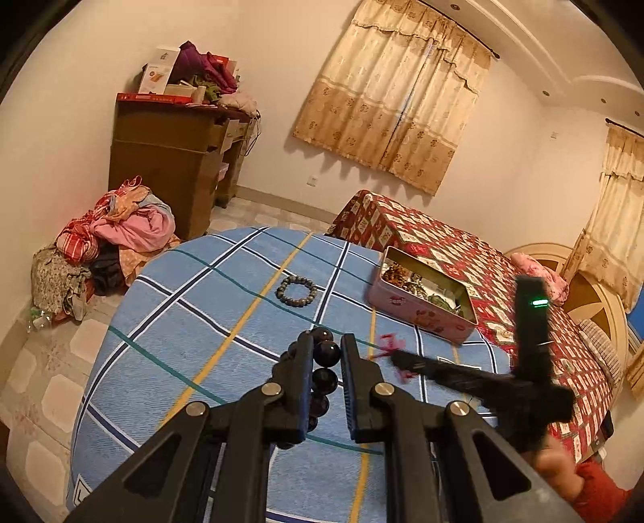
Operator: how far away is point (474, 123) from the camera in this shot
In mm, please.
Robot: approximately 1815 millimetres
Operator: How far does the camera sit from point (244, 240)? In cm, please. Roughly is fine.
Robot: approximately 39 centimetres
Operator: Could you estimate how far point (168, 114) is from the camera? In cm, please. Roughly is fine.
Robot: approximately 75 centimetres
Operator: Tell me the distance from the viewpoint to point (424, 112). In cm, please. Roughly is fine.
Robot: approximately 175 centimetres
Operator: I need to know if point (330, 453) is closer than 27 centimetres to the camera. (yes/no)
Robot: yes
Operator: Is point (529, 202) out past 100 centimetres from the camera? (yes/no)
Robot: yes
